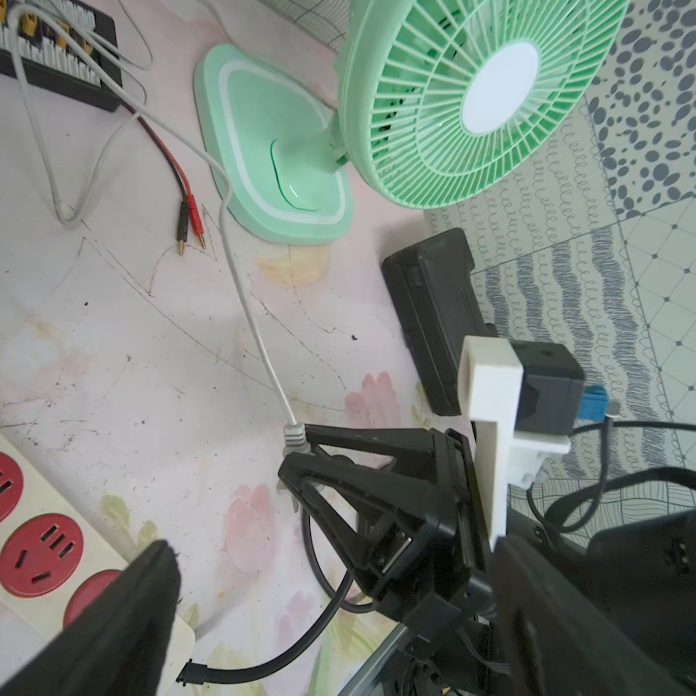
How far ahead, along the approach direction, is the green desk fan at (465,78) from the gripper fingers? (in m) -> 0.249 meters forward.
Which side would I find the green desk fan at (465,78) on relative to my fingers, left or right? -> Going by the photo, right.
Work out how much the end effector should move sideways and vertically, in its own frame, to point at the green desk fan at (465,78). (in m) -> It's 0.088 meters right and 0.116 meters up.
